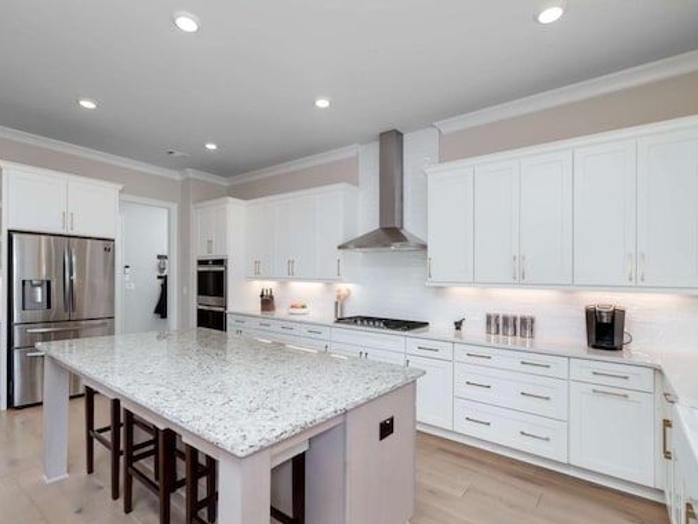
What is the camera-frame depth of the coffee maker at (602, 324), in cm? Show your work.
Opposite edges: (605, 304), (605, 350)
Actual span parallel to the image plane ≈ 32.2 cm
Apparent span = 350 - 304 = 46 px
Focal length ≈ 380 px
Depth = focal length * actual span / apparent span = 380 * 32.2 / 46 = 266.0 cm
